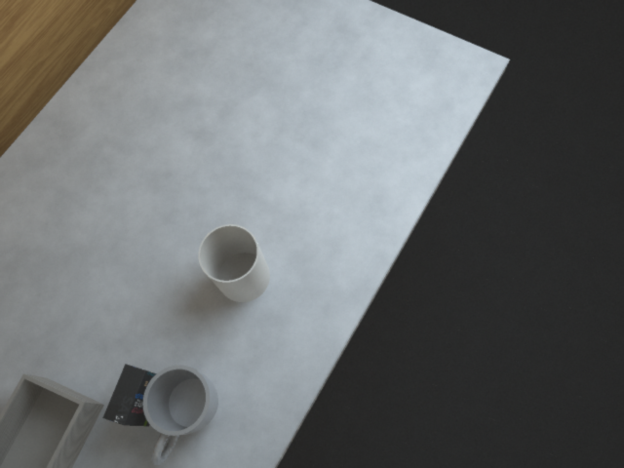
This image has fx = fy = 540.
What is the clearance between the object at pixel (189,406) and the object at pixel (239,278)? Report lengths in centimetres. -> 10.1
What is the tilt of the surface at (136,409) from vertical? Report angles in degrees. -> 0
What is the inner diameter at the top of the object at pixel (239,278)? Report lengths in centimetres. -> 6.9
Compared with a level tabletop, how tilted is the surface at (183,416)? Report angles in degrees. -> 0
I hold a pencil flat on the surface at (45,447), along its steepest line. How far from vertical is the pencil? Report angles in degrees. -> 90
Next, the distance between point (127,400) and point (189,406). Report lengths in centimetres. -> 9.2
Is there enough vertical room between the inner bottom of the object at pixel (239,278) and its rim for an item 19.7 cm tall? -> Nope.
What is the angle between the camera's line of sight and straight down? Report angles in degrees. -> 21
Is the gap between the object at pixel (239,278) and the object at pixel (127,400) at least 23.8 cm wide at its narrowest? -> Nope.
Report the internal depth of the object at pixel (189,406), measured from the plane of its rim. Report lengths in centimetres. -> 6.6
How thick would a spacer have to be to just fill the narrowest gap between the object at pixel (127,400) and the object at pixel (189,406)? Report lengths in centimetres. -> 0.5
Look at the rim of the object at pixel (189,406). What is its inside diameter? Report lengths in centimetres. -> 6.9
